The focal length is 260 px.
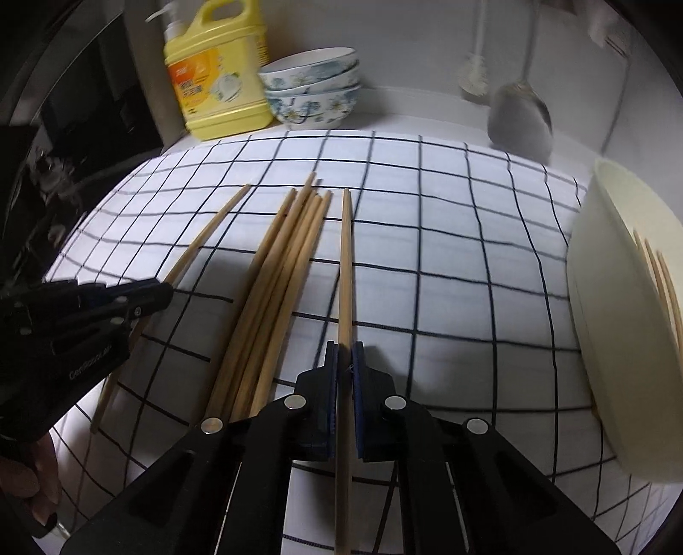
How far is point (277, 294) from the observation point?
0.480ft

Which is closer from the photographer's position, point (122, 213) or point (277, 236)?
point (277, 236)

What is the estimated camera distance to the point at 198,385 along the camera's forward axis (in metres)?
0.120

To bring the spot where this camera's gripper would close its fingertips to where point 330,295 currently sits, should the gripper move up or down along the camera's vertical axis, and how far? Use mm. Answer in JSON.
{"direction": "up", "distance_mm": 34}

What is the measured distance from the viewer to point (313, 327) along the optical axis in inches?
5.43

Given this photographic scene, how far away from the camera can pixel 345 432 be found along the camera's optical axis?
0.105m

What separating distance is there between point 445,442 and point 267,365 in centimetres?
9.0

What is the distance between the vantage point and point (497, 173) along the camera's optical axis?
0.661 feet

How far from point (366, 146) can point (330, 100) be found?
2.84 inches

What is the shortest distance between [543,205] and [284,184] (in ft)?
0.795

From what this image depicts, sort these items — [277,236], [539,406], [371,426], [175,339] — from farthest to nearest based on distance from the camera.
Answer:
[277,236], [175,339], [539,406], [371,426]

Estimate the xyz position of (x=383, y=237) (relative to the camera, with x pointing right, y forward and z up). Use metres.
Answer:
(0.027, 0.170, 0.035)

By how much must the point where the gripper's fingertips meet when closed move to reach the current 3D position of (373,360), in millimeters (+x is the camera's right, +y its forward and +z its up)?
(14, -3, 2)

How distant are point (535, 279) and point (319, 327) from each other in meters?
0.148

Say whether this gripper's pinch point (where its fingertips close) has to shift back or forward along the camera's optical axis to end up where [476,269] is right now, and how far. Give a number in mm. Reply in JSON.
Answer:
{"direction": "forward", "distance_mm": 23}

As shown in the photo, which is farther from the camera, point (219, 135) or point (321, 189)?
point (219, 135)

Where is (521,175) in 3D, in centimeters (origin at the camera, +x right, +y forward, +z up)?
(17.9, 19.9, 11.5)

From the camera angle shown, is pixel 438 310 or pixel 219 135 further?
pixel 219 135

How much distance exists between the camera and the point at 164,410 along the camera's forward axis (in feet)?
0.361

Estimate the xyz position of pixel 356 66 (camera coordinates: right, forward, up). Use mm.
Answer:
(15, 212, 248)

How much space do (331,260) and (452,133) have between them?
0.862ft

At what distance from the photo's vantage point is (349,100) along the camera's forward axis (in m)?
0.238

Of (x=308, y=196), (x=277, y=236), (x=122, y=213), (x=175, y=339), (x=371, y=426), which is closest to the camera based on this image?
(x=371, y=426)

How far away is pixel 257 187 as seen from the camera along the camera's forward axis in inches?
8.35

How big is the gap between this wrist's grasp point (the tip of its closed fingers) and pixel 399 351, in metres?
0.028

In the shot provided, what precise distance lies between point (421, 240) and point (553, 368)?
4.72 inches

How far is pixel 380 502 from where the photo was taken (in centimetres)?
8.7
